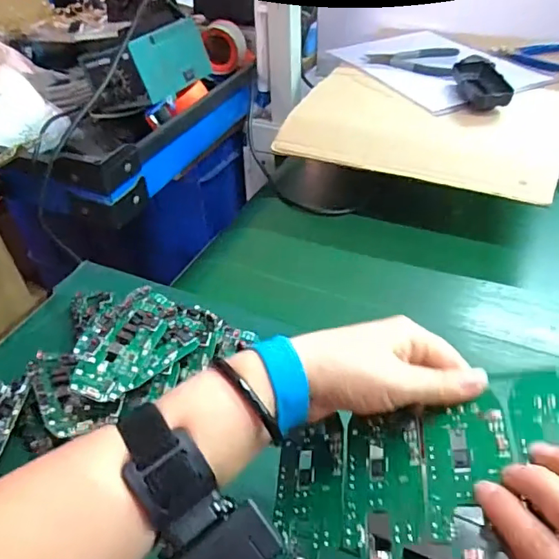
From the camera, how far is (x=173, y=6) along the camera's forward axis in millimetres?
736

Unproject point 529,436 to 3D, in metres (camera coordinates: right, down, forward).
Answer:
(0.134, 0.085, 0.271)

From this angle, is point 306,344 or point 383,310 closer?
point 306,344

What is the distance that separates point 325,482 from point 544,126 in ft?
1.685

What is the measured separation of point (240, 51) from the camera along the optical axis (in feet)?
2.816

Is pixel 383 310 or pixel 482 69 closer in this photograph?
pixel 383 310

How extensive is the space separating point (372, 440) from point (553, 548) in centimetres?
11.5

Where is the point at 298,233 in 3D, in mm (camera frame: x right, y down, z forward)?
(26, -62, 681)

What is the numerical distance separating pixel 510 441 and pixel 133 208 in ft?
1.688

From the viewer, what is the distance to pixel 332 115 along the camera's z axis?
671 mm

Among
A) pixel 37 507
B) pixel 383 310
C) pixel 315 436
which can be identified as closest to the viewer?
pixel 37 507

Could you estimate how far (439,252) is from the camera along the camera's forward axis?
63.7 cm

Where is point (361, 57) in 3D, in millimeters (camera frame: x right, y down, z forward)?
(127, -345, 783)

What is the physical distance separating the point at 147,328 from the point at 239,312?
0.673ft

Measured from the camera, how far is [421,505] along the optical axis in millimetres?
269

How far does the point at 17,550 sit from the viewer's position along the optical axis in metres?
0.209

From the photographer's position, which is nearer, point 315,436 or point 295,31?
point 315,436

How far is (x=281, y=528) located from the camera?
0.301m

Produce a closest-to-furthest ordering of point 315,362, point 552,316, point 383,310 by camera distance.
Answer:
point 315,362 → point 552,316 → point 383,310

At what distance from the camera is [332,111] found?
0.675 meters

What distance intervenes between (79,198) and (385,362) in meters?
0.447

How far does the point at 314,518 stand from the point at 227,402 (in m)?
0.094

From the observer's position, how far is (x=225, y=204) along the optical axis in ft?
3.100
